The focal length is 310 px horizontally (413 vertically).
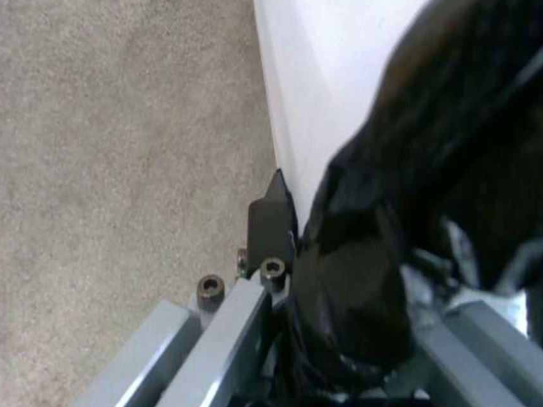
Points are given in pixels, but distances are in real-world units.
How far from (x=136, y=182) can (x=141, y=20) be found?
0.363 ft

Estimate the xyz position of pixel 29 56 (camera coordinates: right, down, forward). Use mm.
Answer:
(-191, -87, 236)

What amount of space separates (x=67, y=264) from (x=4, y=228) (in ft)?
0.158

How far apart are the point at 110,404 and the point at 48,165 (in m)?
0.241

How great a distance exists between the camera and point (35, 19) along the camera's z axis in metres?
0.237

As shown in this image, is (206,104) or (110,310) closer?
(110,310)

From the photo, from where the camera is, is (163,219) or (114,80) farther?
(163,219)

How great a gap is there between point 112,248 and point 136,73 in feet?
0.394

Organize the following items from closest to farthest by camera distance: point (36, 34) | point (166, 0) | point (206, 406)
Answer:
point (206, 406) → point (36, 34) → point (166, 0)

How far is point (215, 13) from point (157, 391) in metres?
0.298

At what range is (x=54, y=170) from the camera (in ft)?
0.813

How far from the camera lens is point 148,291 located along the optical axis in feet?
0.953

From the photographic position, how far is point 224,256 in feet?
1.081

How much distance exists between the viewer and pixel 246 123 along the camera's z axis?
0.334 meters

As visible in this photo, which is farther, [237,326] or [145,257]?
[145,257]

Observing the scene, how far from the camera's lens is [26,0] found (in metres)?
0.234

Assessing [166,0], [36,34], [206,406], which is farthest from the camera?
[166,0]

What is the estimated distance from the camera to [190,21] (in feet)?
0.978

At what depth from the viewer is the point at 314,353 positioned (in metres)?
0.076

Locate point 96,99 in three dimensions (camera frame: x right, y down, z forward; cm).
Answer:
(-15.0, -6.7, 26.1)

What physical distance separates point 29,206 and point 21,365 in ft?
0.312

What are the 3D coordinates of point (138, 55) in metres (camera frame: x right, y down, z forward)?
(-0.121, -0.101, 0.276)

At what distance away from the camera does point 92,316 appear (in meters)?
0.267
